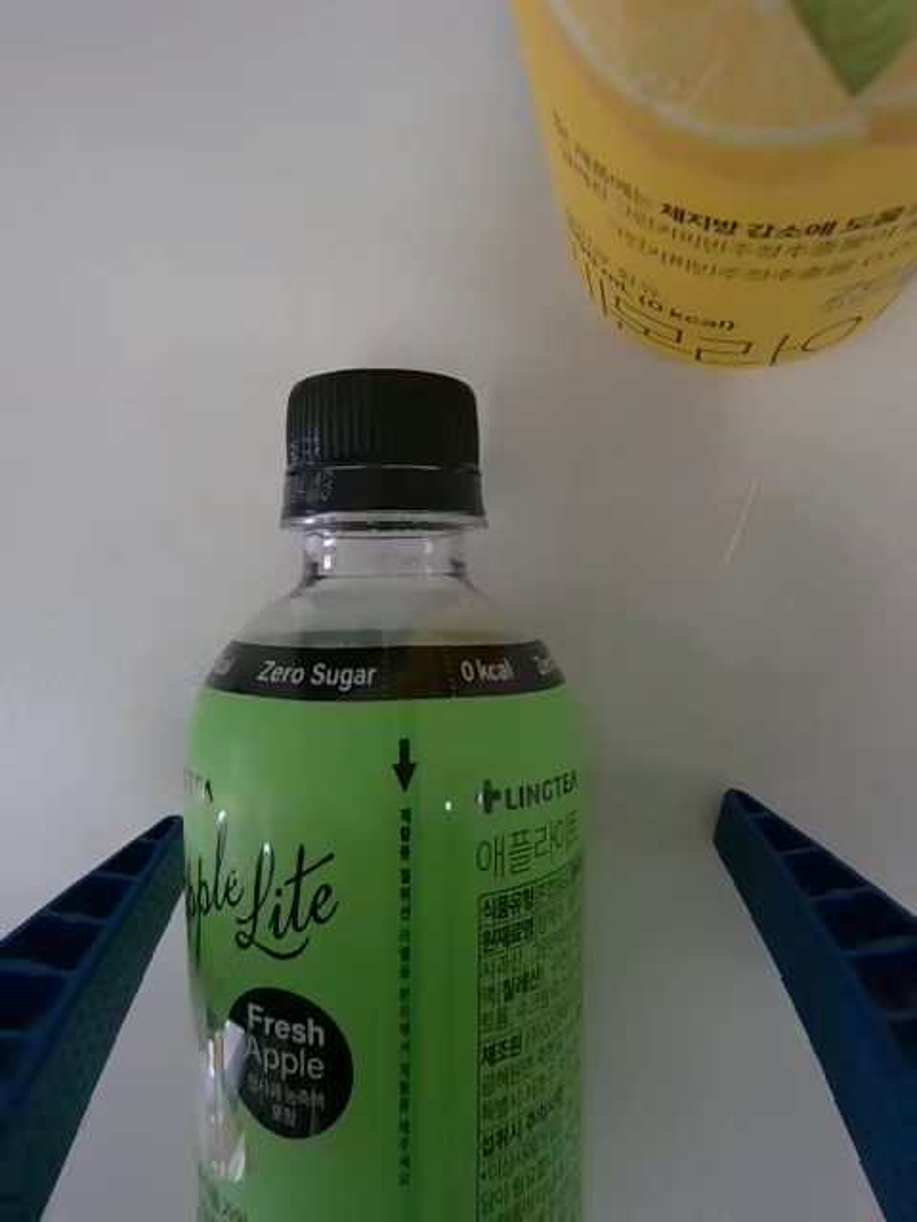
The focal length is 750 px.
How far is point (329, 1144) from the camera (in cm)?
9.4
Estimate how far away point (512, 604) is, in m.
0.148
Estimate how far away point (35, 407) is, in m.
0.172
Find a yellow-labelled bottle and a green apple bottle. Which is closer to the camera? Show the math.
Yellow-labelled bottle: pixel (734, 182), depth ~ 6.9 cm
Green apple bottle: pixel (383, 898), depth ~ 9.2 cm
Compare the depths: 6.9 < 9.2
Closer: yellow-labelled bottle
